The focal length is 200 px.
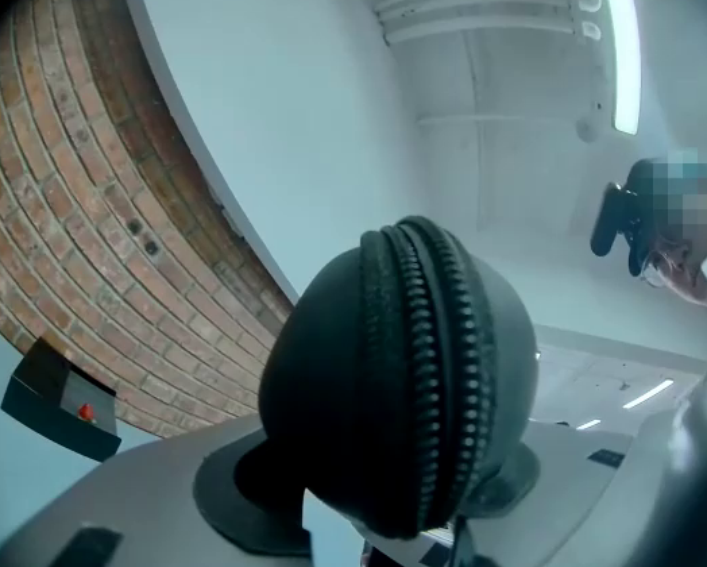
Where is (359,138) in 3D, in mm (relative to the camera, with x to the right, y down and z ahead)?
(21, -759, 954)

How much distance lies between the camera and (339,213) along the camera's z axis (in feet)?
3.010

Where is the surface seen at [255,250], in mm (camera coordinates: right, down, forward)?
(-335, -116, 670)

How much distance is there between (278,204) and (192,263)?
0.327 meters

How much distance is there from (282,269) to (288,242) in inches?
3.81

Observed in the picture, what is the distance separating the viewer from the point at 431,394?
2.28 inches

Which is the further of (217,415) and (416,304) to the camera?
(217,415)

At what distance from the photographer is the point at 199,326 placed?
562 millimetres

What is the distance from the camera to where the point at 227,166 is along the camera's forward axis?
1.596 ft

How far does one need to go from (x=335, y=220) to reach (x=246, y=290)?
18.71 inches

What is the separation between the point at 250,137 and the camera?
0.520 metres

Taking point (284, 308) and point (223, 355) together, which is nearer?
point (223, 355)

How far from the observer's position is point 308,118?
2.220 ft

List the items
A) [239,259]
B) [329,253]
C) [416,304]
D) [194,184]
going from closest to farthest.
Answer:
[416,304] → [194,184] → [239,259] → [329,253]

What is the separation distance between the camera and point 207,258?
0.570m

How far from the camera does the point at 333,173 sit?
2.785 ft
